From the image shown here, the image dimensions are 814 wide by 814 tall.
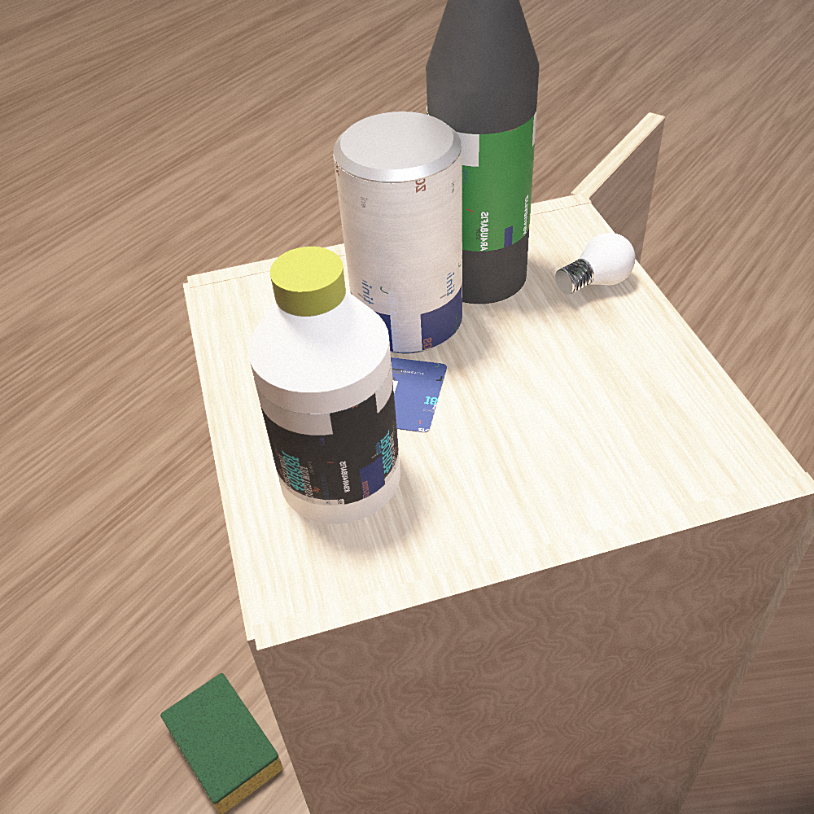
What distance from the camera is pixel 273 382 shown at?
370mm

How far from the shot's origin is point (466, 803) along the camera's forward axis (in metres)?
0.594

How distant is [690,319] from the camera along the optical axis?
127.7 cm

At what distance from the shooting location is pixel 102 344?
4.276ft

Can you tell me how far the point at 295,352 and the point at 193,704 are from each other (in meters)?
0.618

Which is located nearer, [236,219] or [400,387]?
[400,387]

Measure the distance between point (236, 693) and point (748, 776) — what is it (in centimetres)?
47.5

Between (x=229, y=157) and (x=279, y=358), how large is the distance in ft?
4.583

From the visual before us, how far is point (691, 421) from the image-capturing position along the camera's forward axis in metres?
0.468

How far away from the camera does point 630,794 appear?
0.684 m

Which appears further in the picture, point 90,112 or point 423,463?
point 90,112

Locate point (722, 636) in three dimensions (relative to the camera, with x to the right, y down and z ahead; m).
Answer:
(0.187, 0.136, 0.521)

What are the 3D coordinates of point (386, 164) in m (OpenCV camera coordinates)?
(-0.010, -0.119, 0.431)

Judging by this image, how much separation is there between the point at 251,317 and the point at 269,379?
18.4cm

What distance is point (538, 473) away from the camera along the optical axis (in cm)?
44.9

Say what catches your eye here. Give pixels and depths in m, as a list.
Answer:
- sponge [221,742]: 0.839 m
- can [404,224]: 0.446 m

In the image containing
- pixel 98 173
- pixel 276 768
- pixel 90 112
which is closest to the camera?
pixel 276 768

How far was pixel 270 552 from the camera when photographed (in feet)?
1.388
